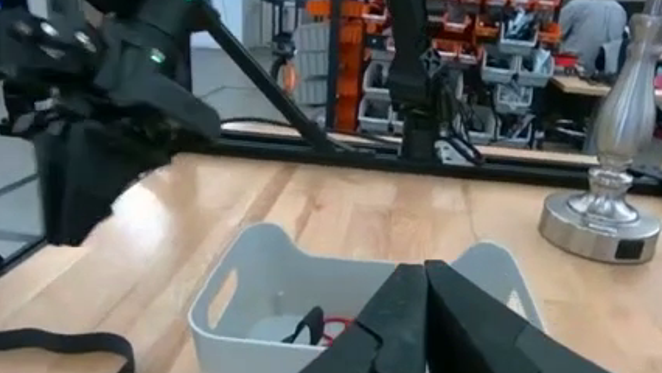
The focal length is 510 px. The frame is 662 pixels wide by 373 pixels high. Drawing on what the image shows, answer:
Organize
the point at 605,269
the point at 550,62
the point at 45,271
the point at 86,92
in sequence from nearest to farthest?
the point at 86,92, the point at 45,271, the point at 605,269, the point at 550,62

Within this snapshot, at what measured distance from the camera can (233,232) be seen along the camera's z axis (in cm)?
53.3

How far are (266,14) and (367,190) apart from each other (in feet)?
15.15

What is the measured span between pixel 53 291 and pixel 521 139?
214.4 cm

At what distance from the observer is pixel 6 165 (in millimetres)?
2901

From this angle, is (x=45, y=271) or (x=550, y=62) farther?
(x=550, y=62)

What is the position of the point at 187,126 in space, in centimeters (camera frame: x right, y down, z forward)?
(-9.0, -3.8, 32.6)

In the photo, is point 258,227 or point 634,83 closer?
point 258,227

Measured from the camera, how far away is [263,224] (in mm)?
372

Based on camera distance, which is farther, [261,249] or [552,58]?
[552,58]

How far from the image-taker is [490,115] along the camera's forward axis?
2.24m

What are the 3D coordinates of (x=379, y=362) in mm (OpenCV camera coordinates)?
(6, 22, 61)

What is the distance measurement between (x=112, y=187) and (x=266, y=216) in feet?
0.81

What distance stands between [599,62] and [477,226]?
214.2cm

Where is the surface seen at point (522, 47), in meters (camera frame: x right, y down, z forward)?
(0.808, -0.585, 2.058)

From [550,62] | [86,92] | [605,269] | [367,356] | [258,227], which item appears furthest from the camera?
[550,62]

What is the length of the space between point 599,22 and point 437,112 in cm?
198.1

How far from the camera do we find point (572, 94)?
221.9cm

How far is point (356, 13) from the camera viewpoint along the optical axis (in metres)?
2.46

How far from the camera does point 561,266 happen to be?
489mm

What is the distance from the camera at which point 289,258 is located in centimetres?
38.0

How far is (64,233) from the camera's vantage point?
31.9cm

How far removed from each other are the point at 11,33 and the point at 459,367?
0.31m
